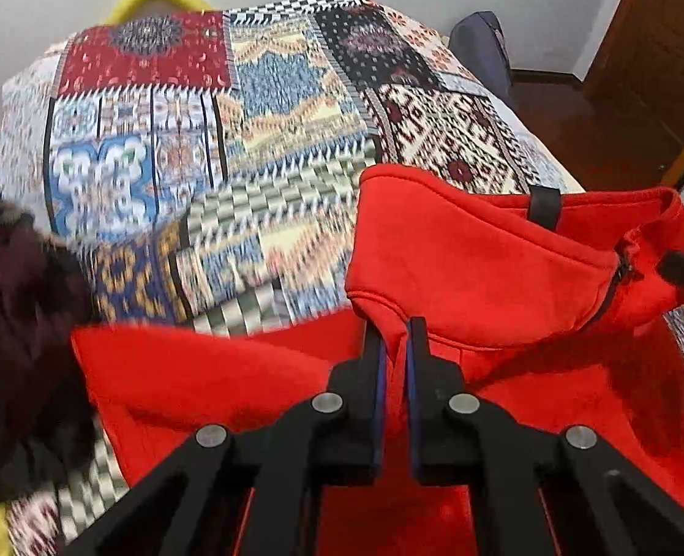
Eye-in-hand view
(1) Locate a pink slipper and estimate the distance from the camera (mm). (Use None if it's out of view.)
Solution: None
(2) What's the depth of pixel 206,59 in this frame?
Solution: Roughly 422mm from the viewpoint.
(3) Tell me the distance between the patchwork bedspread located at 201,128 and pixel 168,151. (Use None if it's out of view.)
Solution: It comes to 49mm.
